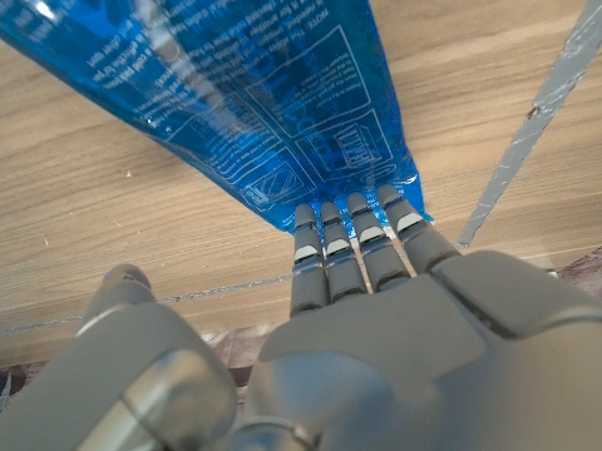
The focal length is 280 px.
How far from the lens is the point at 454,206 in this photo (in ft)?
0.766

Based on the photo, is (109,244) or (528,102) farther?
(109,244)

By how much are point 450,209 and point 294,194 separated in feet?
0.487

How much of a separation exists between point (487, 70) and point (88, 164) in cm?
21.4

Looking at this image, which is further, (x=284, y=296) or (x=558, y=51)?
(x=284, y=296)

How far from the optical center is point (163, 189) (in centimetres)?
19.1

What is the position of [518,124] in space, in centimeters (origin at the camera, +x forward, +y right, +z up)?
(15.7, 13.0, 5.5)

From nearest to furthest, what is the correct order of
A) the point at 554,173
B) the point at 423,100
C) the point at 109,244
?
the point at 423,100 → the point at 554,173 → the point at 109,244

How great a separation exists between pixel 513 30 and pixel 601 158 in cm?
15.4

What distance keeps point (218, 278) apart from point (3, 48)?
10.22 inches

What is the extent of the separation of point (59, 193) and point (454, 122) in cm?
24.2

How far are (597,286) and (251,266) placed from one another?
59.7 centimetres

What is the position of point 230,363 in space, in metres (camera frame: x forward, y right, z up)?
(0.600, -0.146, -0.268)

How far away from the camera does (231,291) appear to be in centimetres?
38.9

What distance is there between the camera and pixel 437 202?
226mm

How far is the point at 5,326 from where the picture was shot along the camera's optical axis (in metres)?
0.443

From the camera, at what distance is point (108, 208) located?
0.207 meters

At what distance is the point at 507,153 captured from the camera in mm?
178

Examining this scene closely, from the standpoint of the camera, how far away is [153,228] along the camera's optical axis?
0.764ft

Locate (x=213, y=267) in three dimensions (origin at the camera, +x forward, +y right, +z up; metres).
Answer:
(0.312, -0.093, -0.042)

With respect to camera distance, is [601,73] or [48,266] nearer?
[601,73]

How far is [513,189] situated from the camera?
21.6cm

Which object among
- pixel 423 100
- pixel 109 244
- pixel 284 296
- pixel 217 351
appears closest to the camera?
pixel 423 100
